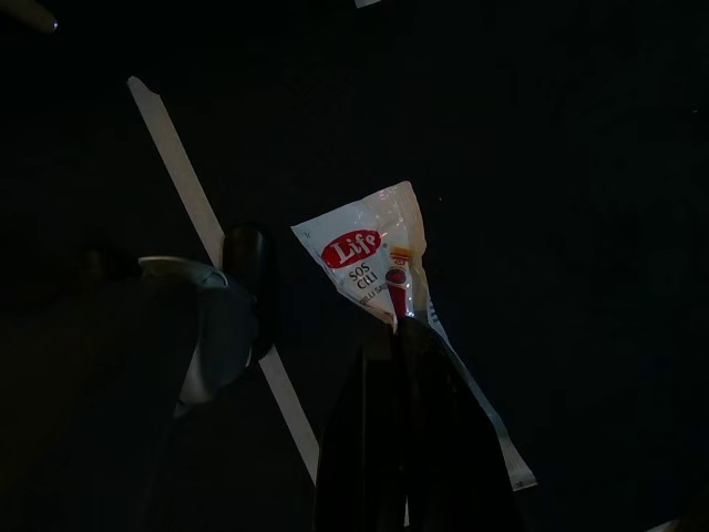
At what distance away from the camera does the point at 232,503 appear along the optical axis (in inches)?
27.43

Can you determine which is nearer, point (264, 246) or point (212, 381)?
point (212, 381)

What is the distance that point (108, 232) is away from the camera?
61.6cm

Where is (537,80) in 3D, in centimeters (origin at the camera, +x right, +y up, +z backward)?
(24.8, 24.5, -60.6)

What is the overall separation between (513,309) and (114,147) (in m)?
0.59

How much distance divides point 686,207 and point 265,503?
75.8 centimetres

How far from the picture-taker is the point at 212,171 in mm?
607

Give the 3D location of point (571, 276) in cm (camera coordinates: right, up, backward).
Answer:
(31.0, -2.2, -64.3)

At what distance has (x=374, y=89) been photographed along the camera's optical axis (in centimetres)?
59.7

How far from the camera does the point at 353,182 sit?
0.62 metres

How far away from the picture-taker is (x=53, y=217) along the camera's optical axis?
23.90 inches

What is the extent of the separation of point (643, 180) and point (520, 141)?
0.18 meters

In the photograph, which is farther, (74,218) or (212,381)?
(74,218)

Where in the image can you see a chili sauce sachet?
(381,261)

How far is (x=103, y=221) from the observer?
612 mm

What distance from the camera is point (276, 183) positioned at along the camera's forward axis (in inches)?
24.15

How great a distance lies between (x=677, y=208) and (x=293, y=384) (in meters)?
0.60

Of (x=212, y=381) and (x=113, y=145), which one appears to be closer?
(x=212, y=381)
